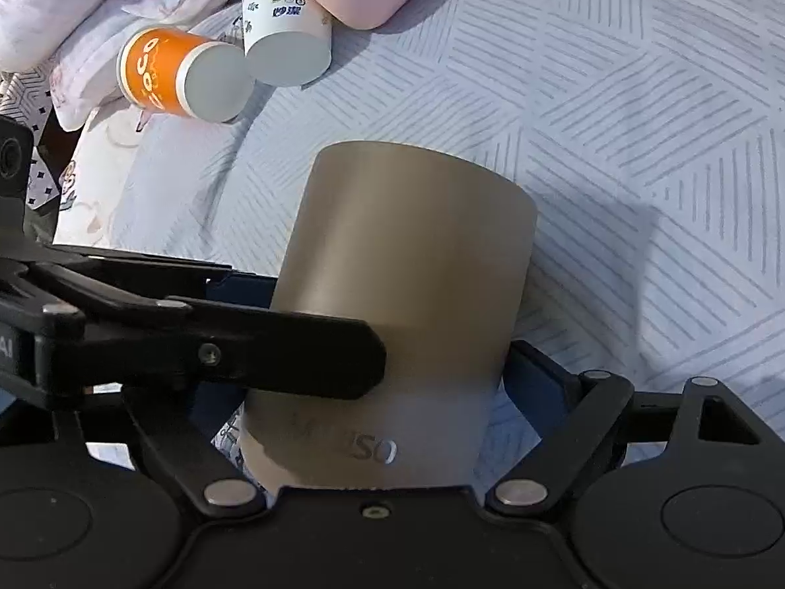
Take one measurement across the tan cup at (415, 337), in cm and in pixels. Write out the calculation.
Physical size ≈ 6.0 cm
Opposite edges: (273, 300), (503, 361)
Size in the image = √((503 − 273)² + (361 − 300)²) = 238 px
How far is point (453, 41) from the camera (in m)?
0.234
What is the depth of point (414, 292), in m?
0.110
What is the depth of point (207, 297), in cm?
18.5
